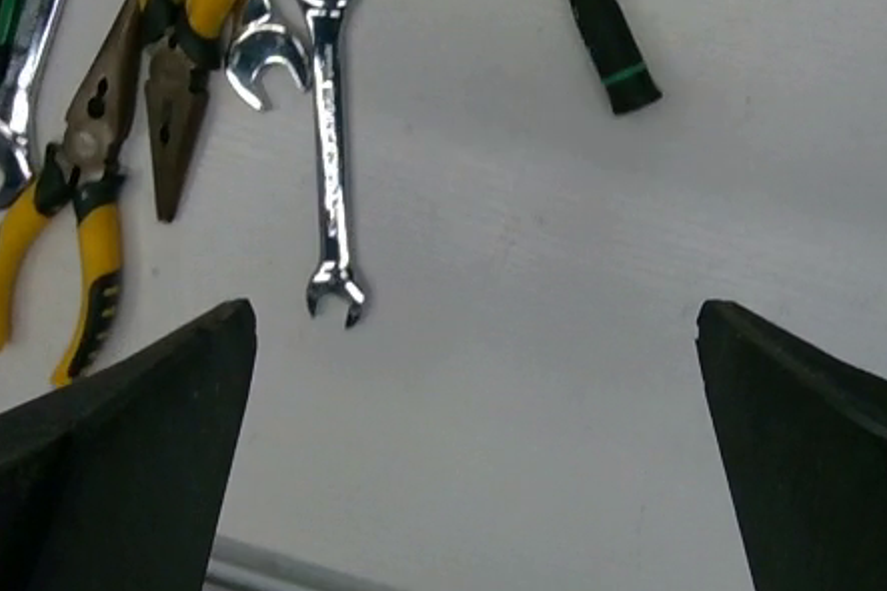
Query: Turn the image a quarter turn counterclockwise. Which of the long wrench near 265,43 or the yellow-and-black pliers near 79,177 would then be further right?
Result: the yellow-and-black pliers
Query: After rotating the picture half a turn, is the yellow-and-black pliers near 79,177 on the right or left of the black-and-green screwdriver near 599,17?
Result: right
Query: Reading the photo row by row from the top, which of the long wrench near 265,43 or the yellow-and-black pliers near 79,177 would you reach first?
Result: the long wrench
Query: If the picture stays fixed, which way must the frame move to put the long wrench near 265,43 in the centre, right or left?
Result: left
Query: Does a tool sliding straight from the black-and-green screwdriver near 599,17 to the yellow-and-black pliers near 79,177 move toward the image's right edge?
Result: no
